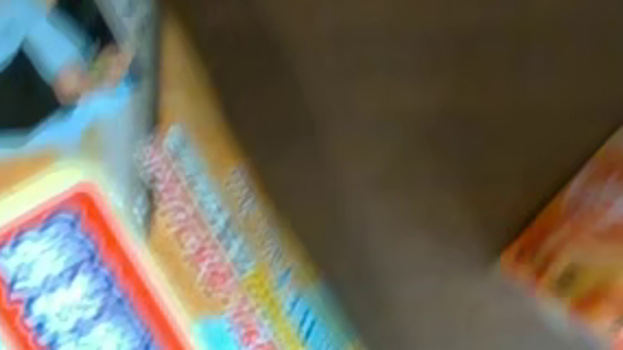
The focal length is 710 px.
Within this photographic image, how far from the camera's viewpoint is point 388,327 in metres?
0.234

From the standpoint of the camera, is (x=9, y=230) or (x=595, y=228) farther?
(x=595, y=228)

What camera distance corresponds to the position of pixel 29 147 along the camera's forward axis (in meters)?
0.180

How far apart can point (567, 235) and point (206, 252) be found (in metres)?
0.106

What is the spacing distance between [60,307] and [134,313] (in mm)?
21

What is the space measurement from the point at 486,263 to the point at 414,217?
28 mm

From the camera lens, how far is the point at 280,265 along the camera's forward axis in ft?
0.647

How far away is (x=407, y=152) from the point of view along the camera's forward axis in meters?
0.229

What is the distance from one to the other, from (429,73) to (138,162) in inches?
3.80

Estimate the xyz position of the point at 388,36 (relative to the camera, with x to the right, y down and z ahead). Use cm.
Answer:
(2.3, -4.3, 22.4)

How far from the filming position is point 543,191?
9.28 inches

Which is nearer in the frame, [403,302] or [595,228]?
[595,228]

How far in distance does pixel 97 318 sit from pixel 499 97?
0.457ft

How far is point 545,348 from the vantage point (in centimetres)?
24.2

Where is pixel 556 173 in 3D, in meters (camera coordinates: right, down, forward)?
(0.076, 0.000, 0.236)

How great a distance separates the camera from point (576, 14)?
231 millimetres

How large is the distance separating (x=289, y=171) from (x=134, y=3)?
0.073 metres

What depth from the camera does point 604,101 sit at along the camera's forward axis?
235 millimetres

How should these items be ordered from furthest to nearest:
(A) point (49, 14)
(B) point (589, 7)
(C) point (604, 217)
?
(B) point (589, 7), (C) point (604, 217), (A) point (49, 14)

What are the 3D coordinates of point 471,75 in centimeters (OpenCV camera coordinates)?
(4.9, -3.1, 22.9)

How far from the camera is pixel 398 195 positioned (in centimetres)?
23.0

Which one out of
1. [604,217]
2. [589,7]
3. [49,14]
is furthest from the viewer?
[589,7]
